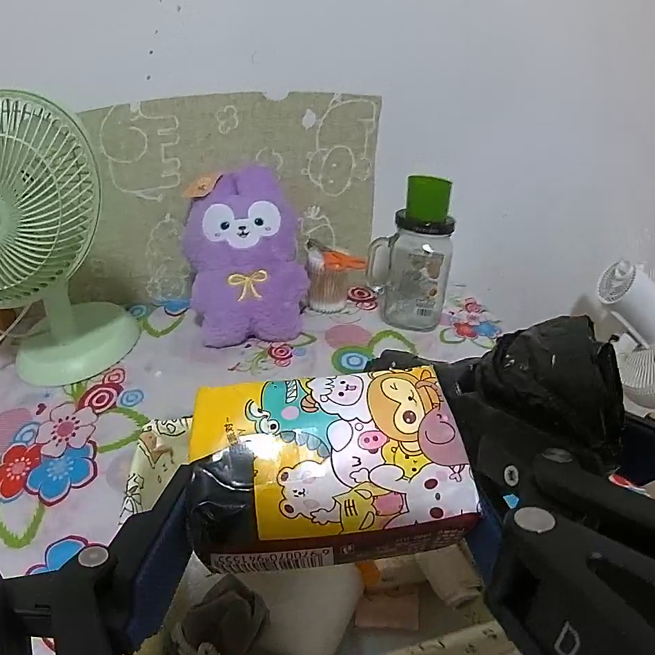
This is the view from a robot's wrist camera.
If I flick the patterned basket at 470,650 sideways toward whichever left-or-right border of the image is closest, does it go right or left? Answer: right
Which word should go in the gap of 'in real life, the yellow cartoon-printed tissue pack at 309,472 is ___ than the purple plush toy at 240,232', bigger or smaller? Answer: smaller
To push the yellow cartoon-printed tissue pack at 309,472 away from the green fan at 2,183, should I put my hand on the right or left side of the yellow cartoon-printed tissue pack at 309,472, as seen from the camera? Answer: left
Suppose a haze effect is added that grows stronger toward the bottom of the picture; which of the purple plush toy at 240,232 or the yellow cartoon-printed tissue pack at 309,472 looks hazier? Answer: the yellow cartoon-printed tissue pack
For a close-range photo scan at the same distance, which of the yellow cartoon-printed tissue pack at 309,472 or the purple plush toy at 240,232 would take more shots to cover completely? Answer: the purple plush toy
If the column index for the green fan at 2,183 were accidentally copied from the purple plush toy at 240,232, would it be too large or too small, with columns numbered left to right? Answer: too large
